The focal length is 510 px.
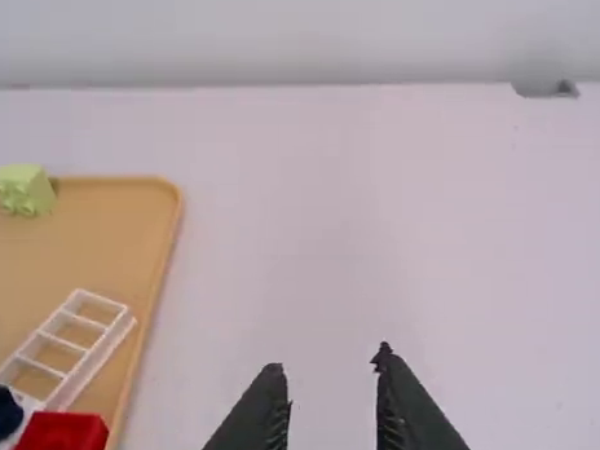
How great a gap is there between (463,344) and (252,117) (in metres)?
0.295

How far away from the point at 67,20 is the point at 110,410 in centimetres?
41.9

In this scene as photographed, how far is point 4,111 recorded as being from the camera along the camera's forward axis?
50.3 cm

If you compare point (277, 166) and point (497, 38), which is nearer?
point (277, 166)

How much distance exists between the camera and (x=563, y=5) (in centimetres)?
50.1

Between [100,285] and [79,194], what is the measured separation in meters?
0.102

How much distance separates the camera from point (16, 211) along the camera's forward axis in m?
0.381

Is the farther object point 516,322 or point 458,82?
point 458,82

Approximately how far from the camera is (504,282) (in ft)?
1.062

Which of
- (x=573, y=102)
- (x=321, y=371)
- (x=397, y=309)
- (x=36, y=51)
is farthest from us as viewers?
(x=36, y=51)

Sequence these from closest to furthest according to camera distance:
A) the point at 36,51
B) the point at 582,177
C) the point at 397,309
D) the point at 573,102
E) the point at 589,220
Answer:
the point at 397,309 < the point at 589,220 < the point at 582,177 < the point at 573,102 < the point at 36,51

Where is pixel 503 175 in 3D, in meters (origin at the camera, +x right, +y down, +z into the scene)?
(0.169, -0.041, 0.408)

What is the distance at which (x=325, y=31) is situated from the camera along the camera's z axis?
0.524 metres

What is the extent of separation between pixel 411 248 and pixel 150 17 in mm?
366

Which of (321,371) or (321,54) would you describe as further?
(321,54)

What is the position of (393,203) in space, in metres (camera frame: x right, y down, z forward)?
(0.072, -0.017, 0.385)

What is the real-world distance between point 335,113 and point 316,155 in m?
0.075

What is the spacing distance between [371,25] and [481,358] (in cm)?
37.1

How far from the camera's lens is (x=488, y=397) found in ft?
0.877

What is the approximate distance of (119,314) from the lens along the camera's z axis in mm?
297

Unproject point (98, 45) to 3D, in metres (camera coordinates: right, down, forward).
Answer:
(-0.212, -0.190, 0.536)

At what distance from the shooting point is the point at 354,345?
294mm

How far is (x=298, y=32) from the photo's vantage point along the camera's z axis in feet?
1.720
